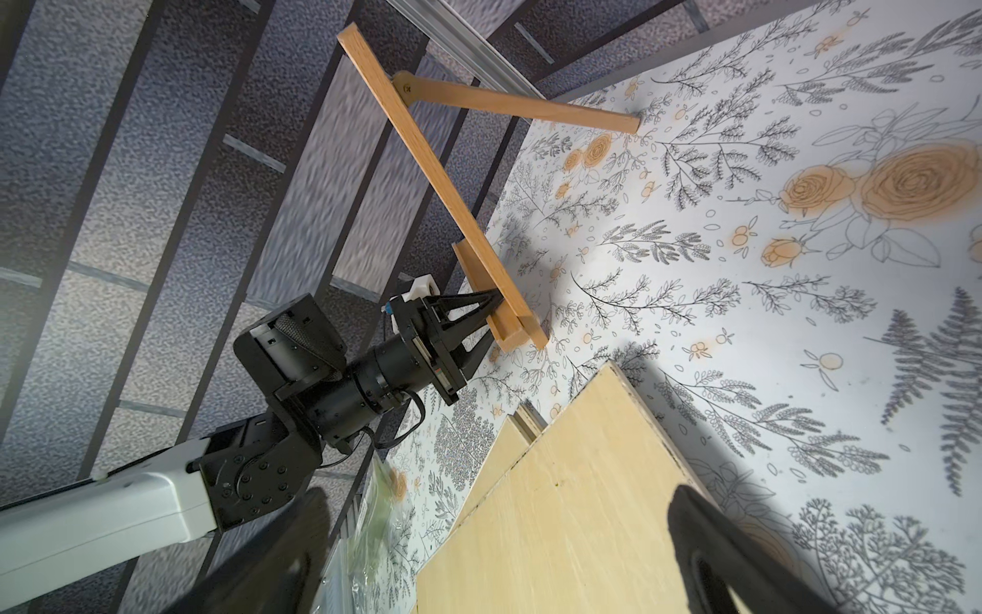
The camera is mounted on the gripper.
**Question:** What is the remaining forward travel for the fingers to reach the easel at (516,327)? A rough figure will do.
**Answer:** 231 mm

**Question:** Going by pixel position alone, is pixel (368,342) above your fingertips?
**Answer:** yes

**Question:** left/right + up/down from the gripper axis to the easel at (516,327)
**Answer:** 18 mm to the right, 76 mm down

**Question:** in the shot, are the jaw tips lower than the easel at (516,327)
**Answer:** yes

